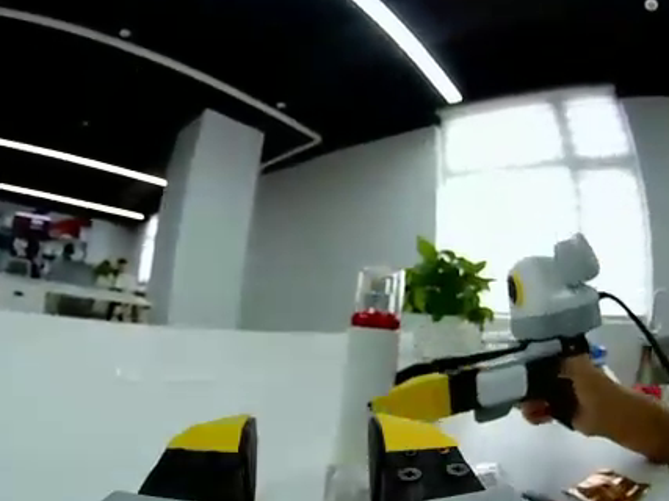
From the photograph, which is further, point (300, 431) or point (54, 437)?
point (300, 431)

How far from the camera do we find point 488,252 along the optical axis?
220.9 cm

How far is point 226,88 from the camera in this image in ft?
7.941

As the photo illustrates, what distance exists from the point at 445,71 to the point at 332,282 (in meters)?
1.990

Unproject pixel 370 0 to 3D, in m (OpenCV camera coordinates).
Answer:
(0.233, -1.371, 1.441)

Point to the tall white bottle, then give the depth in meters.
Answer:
(367, 396), 0.214 meters

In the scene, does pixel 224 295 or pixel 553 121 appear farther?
pixel 224 295

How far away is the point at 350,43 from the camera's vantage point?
2.155 m

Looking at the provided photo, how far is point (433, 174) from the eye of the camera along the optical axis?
2581 millimetres

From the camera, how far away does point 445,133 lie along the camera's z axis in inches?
102.02

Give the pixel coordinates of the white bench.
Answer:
[24,403]

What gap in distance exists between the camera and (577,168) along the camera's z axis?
6.142 feet

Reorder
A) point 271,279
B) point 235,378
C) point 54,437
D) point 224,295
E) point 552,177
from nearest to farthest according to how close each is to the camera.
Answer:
point 54,437, point 235,378, point 552,177, point 224,295, point 271,279

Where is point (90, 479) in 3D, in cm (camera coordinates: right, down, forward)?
(-15.1, 14.5, 12.8)

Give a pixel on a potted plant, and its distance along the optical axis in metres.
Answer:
[445,290], 0.982 metres

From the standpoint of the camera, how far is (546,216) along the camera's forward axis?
1987mm

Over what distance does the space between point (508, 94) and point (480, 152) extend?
61.1cm

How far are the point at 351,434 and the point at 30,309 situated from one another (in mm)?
2188

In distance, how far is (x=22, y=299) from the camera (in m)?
1.336

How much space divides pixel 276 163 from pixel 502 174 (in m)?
2.566
